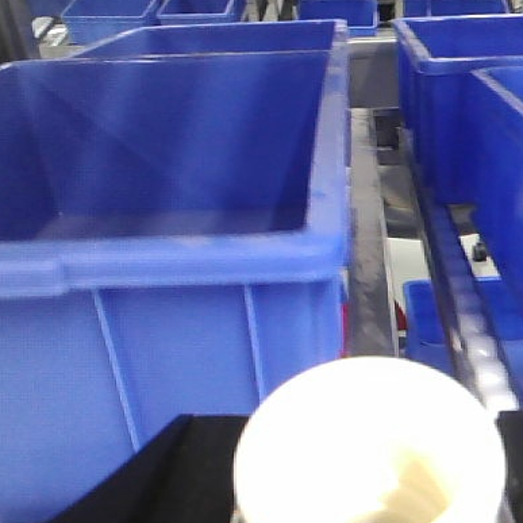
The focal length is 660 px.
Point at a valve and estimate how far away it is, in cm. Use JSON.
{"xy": [366, 491], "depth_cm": 10.2}
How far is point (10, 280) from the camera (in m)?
0.268
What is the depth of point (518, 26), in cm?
109.1
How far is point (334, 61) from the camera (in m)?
0.621
